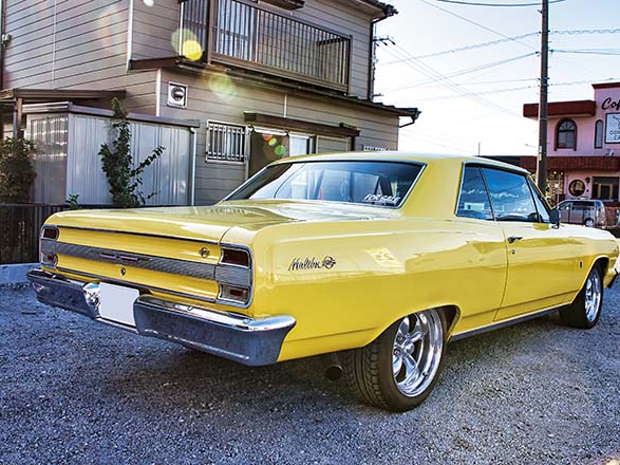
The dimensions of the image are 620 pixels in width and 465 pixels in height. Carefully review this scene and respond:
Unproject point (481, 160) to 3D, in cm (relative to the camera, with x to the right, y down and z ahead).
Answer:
(123, -52, 436)

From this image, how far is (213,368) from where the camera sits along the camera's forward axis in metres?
4.12

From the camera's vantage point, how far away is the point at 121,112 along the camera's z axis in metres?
8.45

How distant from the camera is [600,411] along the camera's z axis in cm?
356

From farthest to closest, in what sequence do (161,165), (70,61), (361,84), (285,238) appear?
1. (361,84)
2. (70,61)
3. (161,165)
4. (285,238)

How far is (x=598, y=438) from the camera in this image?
3.18 meters

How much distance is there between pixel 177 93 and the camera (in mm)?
9535

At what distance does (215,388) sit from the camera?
12.2 ft

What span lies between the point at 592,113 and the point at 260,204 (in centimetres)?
3269

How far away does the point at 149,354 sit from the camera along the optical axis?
14.5 feet

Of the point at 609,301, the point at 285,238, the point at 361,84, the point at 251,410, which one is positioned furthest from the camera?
the point at 361,84

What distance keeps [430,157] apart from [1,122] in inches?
400

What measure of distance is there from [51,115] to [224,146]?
9.39ft

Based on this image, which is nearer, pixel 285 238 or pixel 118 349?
pixel 285 238

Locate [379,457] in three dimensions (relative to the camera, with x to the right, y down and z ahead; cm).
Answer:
(33, 106, 288)

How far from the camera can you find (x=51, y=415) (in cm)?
324

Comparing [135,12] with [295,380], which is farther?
[135,12]

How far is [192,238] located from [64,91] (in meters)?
7.81

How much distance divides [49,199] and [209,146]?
2708mm

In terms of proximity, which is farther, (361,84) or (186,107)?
(361,84)

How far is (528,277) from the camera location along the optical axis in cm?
436

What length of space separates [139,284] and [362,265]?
45.3 inches

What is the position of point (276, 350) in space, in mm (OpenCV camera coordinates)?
(-148, 517, 2684)
